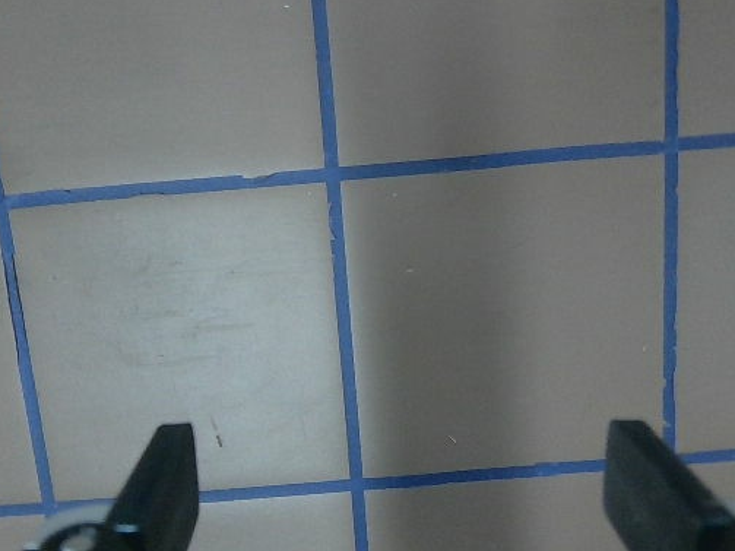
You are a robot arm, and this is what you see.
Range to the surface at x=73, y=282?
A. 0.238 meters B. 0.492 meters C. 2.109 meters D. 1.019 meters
B

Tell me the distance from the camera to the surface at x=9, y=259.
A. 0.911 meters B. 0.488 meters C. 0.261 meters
B

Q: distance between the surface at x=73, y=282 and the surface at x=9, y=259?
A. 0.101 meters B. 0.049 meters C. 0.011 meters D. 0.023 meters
B

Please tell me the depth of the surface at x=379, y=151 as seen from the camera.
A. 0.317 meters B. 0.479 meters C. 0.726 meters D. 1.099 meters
B

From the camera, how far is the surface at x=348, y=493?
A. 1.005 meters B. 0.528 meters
B

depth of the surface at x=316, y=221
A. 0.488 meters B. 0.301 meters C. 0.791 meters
A

